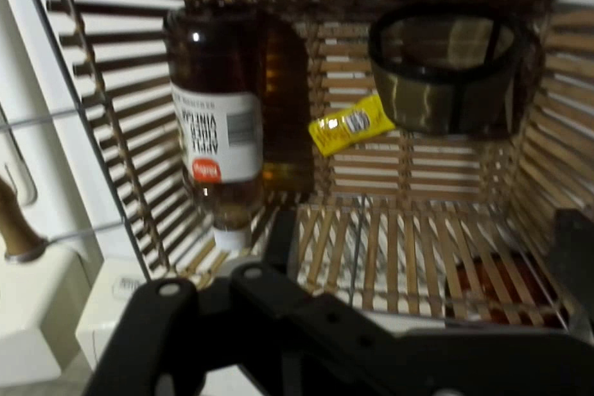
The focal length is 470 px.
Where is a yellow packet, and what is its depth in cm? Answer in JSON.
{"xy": [350, 124], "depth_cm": 40.3}
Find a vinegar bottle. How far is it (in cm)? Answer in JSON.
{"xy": [219, 132], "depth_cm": 34.2}
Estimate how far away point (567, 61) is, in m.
0.316
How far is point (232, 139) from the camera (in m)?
0.347
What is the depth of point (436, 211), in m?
0.439
